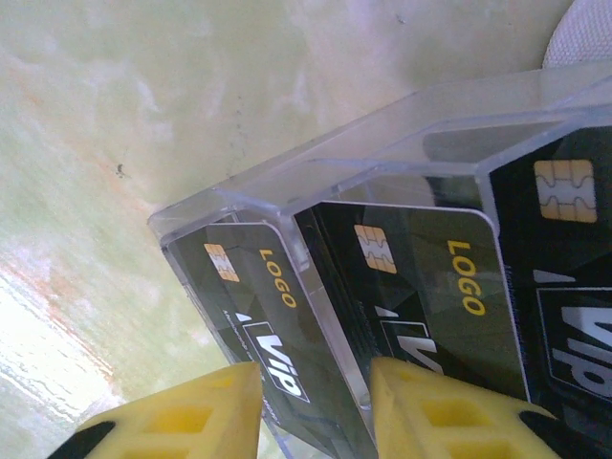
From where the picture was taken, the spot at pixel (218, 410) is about 7 centimeters away.
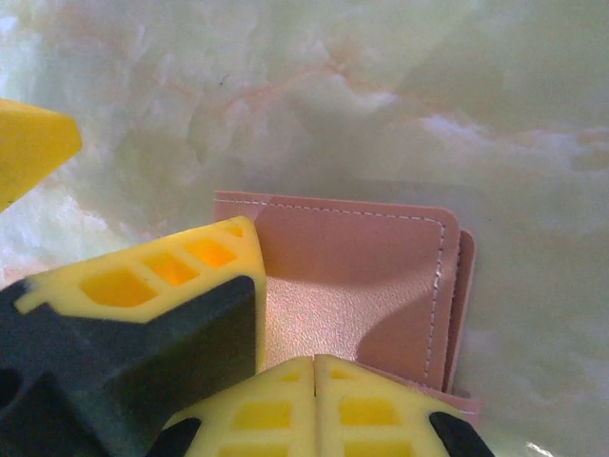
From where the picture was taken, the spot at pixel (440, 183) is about 9 centimeters away.
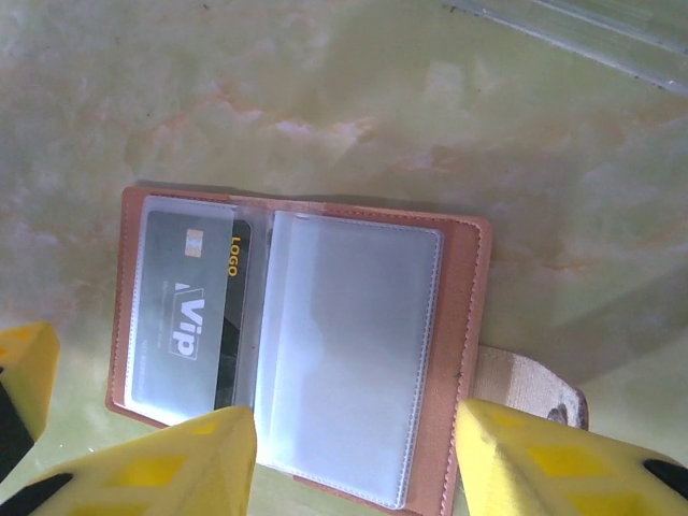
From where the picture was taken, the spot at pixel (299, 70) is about 16 centimeters away.
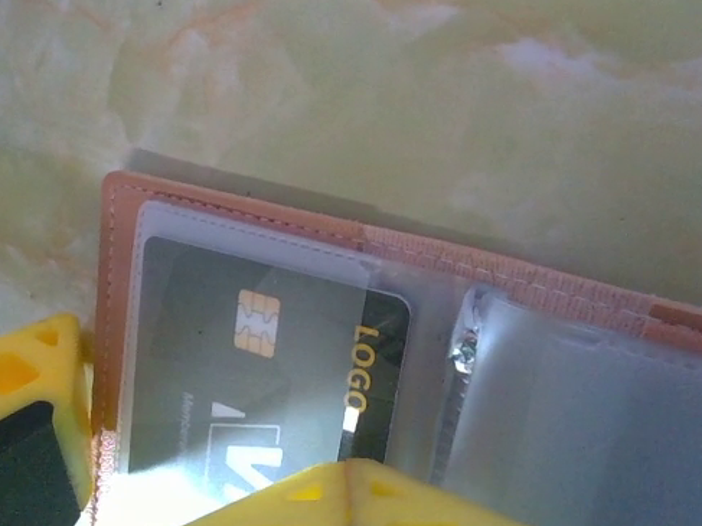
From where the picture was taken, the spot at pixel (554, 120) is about 8 centimeters away.
